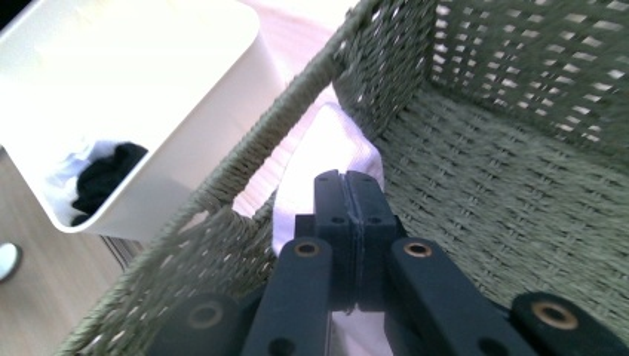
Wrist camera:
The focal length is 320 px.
which is deeper the basket wall at (x=241, y=183) or the spot at pixel (x=601, y=316)
Options: the spot at pixel (x=601, y=316) | the basket wall at (x=241, y=183)
Answer:
the spot at pixel (x=601, y=316)
Find the depth of the spot at pixel (x=51, y=325).
Options: 0.138 meters | 0.270 meters | 0.071 meters | 0.528 meters
Answer:
0.270 meters
How far apart are the spot at pixel (x=51, y=325) and the basket wall at (x=241, y=183) in real space, point to point?
Options: 0.259 meters | 0.180 meters
Answer:
0.259 meters
Which is nearest the camera out of the spot at pixel (x=172, y=227) and the spot at pixel (x=408, y=289)?
Options: the spot at pixel (x=408, y=289) | the spot at pixel (x=172, y=227)
Answer:
the spot at pixel (x=408, y=289)
what is distance of the spot at pixel (x=614, y=192) to the camera
Options: 0.276 meters | 0.186 meters
Answer:
0.186 meters
closer to camera: the spot at pixel (x=476, y=195) or the spot at pixel (x=534, y=325)?
Options: the spot at pixel (x=534, y=325) | the spot at pixel (x=476, y=195)
Answer:
the spot at pixel (x=534, y=325)
